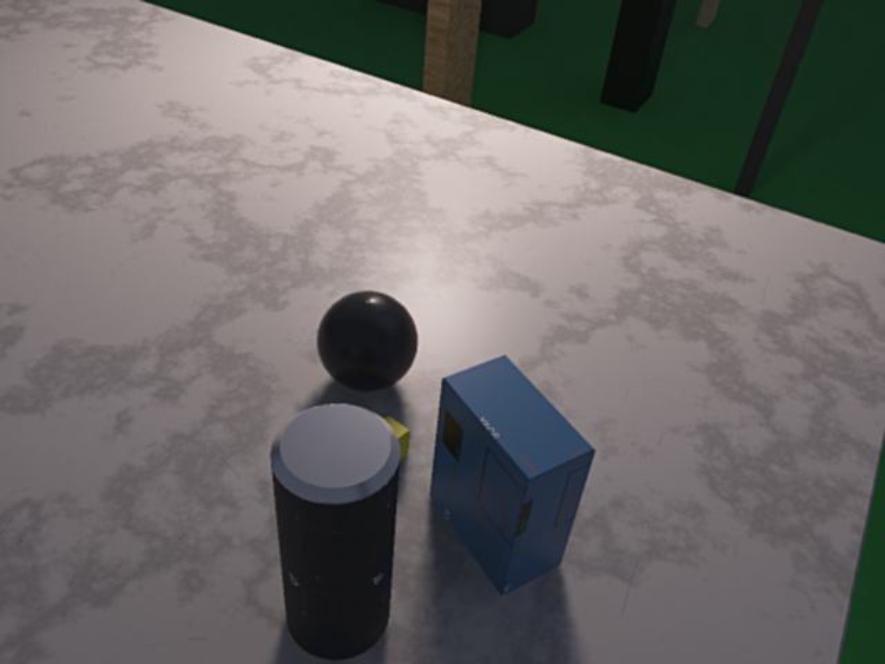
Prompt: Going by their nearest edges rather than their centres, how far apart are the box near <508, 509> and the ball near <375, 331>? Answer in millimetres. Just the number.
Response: 74

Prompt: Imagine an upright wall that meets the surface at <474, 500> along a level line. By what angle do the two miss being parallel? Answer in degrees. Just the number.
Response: 0

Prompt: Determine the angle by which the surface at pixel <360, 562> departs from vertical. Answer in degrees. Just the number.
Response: 0

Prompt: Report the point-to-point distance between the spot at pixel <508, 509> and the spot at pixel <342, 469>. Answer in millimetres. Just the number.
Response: 109

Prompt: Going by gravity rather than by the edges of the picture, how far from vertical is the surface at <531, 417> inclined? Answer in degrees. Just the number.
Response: 90

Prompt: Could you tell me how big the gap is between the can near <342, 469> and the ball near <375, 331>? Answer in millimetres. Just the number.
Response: 118

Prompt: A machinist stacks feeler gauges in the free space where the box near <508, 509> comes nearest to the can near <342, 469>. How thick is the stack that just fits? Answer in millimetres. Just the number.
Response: 54

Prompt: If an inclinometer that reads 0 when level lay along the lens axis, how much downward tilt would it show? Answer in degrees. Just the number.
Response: 41

